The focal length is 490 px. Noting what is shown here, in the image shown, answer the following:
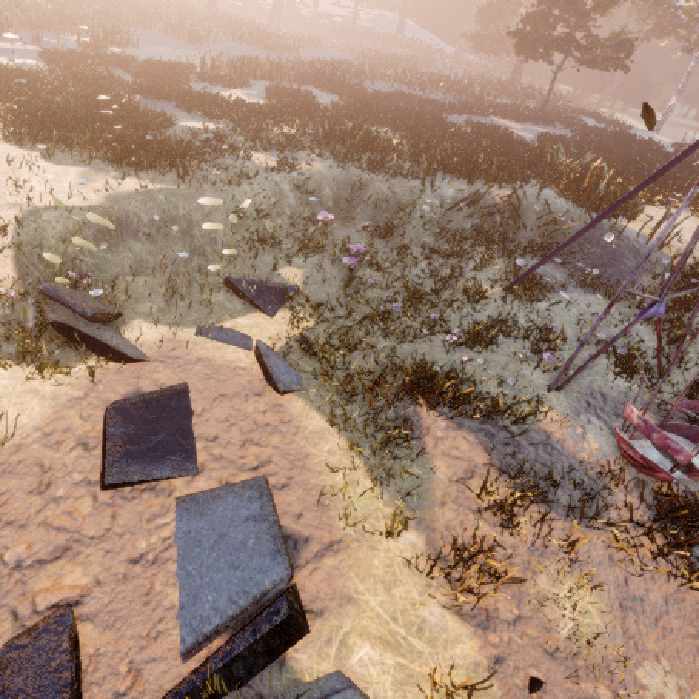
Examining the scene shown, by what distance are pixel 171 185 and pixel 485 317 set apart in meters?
7.70

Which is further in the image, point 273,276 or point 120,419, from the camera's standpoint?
point 273,276

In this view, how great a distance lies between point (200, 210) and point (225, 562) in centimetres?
758

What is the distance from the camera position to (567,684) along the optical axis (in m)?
5.26

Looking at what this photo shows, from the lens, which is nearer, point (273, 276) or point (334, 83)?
point (273, 276)

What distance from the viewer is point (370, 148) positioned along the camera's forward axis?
1654cm

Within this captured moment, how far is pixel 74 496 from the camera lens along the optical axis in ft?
18.6

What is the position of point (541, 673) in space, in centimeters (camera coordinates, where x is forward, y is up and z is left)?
(525, -319, -190)

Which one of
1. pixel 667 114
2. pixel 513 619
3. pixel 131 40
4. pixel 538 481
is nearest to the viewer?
pixel 513 619

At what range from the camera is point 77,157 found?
11208 millimetres

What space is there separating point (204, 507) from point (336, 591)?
1754 mm

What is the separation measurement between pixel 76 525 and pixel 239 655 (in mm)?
2272

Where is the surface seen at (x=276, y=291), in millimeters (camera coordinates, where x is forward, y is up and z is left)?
(9904, 1207, 1491)

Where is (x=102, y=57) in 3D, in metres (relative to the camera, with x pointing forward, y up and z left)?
(21.51, 13.57, 11.48)

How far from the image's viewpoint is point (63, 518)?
5468mm

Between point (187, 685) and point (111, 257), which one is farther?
point (111, 257)

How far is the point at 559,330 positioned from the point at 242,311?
6802 millimetres

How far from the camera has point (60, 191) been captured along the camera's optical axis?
9784 millimetres

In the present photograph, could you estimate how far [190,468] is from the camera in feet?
20.5

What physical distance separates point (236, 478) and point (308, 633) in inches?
79.0

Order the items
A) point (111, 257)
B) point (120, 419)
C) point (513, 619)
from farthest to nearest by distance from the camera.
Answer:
point (111, 257), point (120, 419), point (513, 619)

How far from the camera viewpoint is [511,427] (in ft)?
26.2

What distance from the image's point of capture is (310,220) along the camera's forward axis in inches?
524
